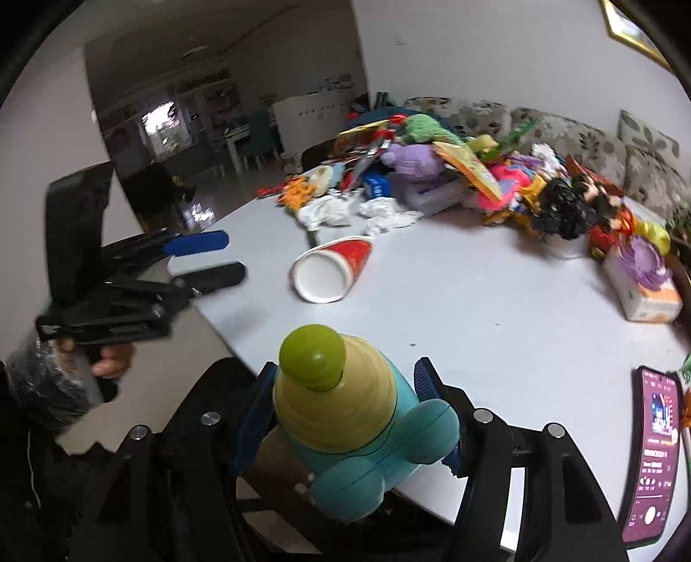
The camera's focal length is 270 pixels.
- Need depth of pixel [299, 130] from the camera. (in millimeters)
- Somewhere near 2702 millimeters.
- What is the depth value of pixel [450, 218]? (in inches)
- Around 13.0 inches.
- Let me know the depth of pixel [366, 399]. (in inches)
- Somewhere near 3.4 inches.
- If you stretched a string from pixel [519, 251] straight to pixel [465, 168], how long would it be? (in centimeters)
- Approximately 11.4 centimeters.
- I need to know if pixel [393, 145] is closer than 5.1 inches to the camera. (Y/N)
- N
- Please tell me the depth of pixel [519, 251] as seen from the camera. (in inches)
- It's about 10.3 inches away.
